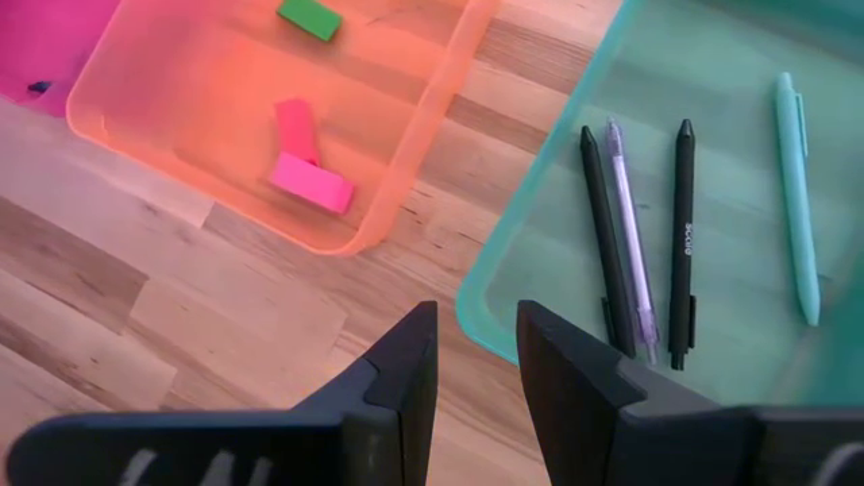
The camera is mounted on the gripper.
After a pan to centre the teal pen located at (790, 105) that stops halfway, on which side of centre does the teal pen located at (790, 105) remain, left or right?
right
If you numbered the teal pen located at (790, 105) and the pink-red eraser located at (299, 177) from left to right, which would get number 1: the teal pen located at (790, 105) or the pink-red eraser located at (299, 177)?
the pink-red eraser
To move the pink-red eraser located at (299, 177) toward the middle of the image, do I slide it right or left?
right
